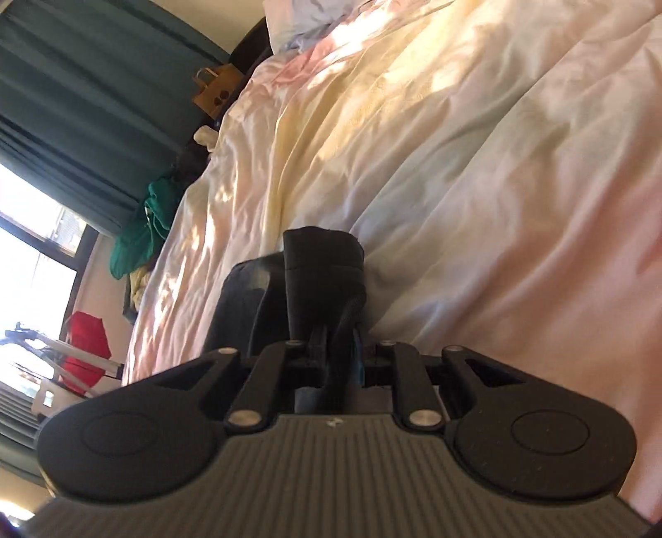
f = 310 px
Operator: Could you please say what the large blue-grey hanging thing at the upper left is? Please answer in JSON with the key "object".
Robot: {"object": "curtain"}
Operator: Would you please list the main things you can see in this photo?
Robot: In view are a bed with a pale multicoloured sheet, a piece of black fabric, a dark gripper, blue-grey curtains, a bright window, a green fabric item, a red object and a small brown bag-like item with a handle.
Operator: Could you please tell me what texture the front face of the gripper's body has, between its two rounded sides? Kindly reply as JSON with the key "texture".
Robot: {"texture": "ridged, with parallel vertical lines"}
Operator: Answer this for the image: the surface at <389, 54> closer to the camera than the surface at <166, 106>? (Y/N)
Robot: Y
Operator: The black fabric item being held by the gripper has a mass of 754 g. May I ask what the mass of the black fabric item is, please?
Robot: The black fabric item has a mass of 754 g.
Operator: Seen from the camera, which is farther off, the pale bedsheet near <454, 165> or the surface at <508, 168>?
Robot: pale bedsheet near <454, 165>
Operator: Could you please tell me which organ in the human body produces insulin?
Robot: The pancreas
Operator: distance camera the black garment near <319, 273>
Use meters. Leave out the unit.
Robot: 0.13
